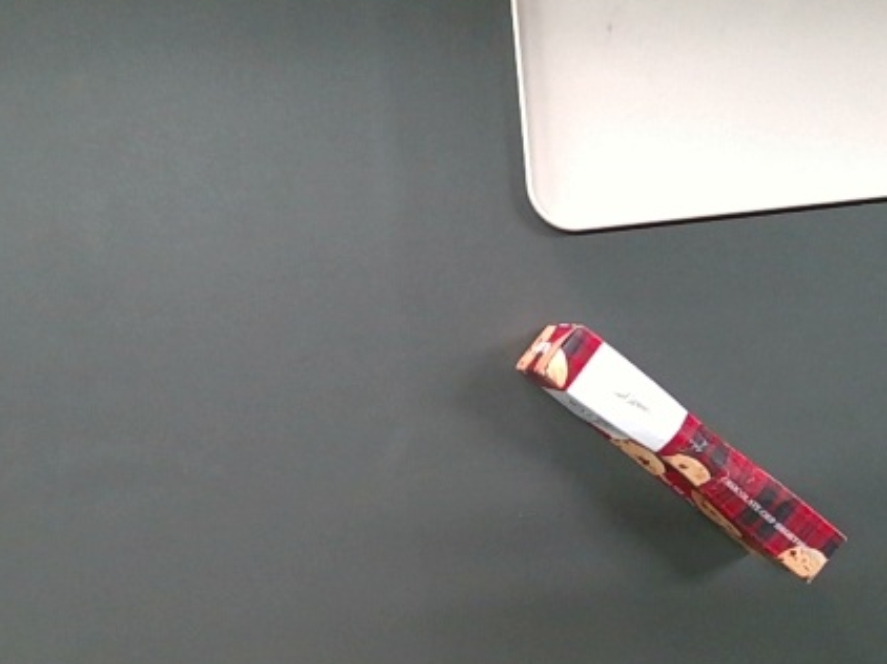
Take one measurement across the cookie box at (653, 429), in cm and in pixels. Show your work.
Actual size ~ 23.8 cm
Opposite edges: (538, 337), (822, 564)
Size in pixels = sqrt((822 - 538)**2 + (564 - 337)**2) = 364 px
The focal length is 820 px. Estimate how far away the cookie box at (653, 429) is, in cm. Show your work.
Depth = focal length * actual size / size in pixels = 820 * 23.8 / 364 = 53.6 cm
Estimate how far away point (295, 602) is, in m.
0.619
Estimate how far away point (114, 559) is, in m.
0.610
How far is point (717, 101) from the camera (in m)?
0.563
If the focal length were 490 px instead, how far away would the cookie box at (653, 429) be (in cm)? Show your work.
Depth = focal length * actual size / size in pixels = 490 * 23.8 / 364 = 32.0 cm
